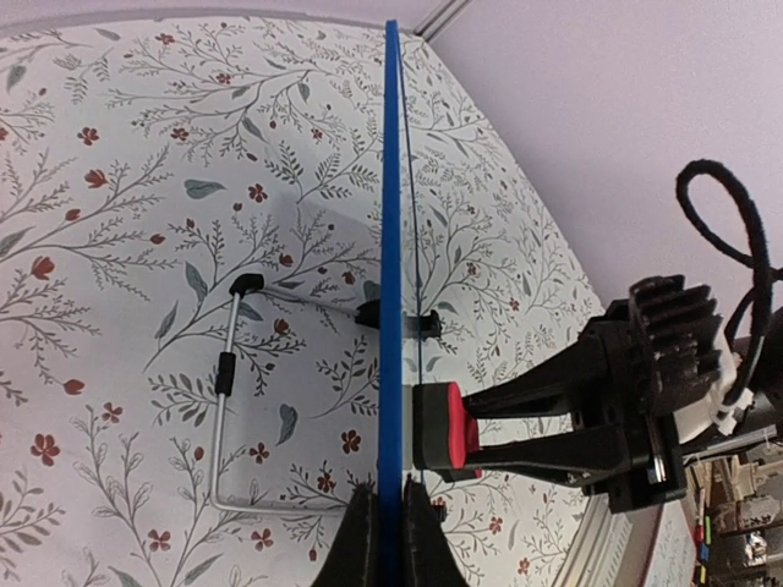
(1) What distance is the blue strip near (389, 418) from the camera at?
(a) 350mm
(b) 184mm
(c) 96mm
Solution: c
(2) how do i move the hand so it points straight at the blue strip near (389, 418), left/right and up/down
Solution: Right: 0mm and up: 18mm
